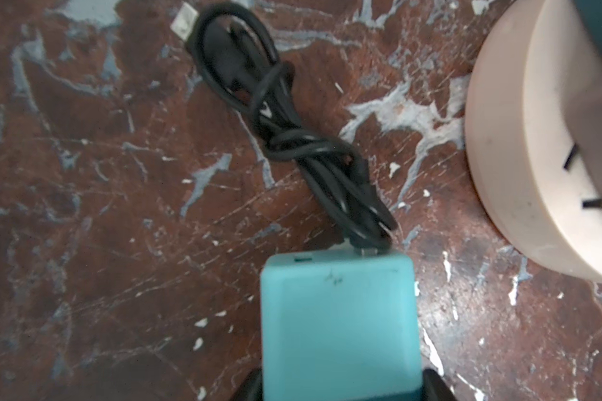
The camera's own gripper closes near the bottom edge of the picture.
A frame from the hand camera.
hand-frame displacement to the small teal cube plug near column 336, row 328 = left: 0.002 metres, then up: 0.028 metres, then back: 0.005 metres
